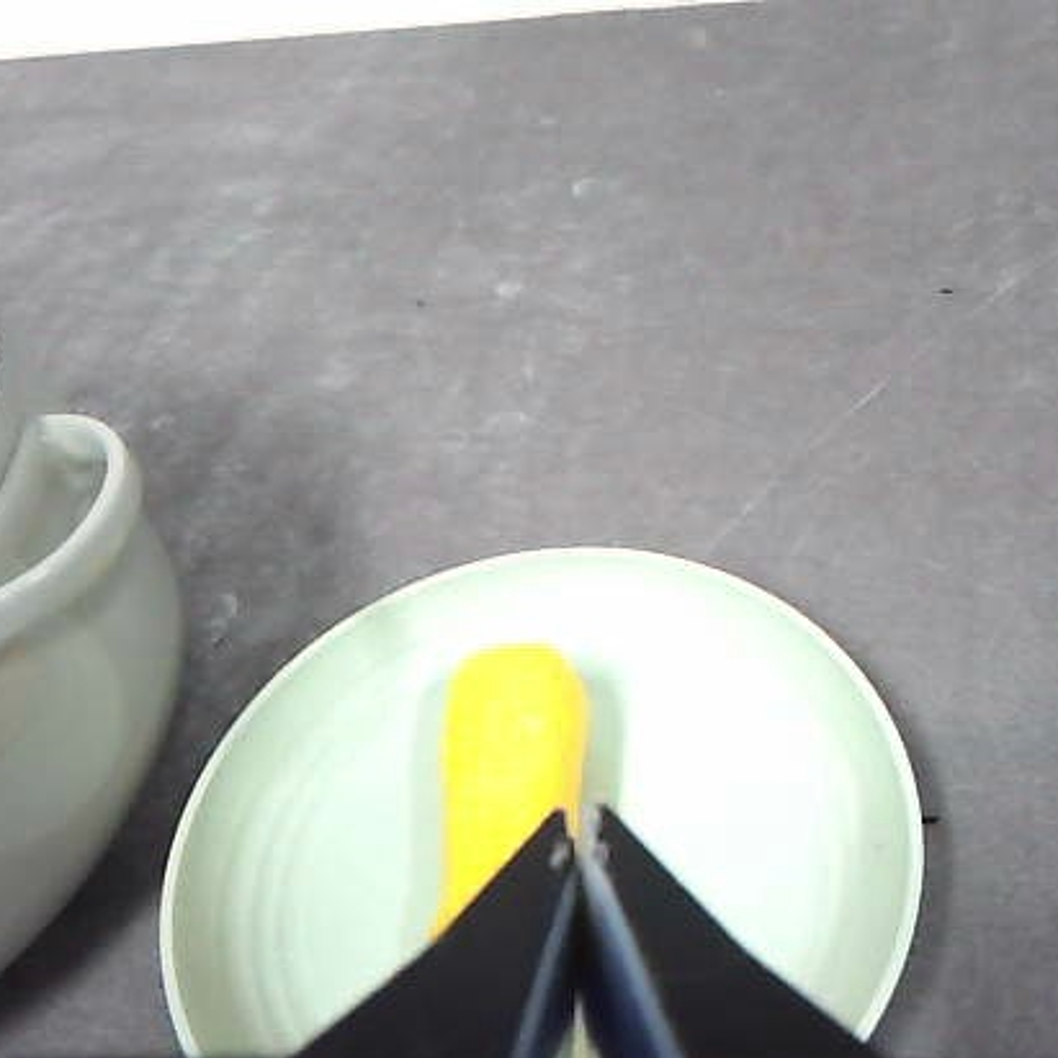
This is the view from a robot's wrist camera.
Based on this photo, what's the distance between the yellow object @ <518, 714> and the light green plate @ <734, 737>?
about 0.068 m
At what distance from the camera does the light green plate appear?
about 0.340 m
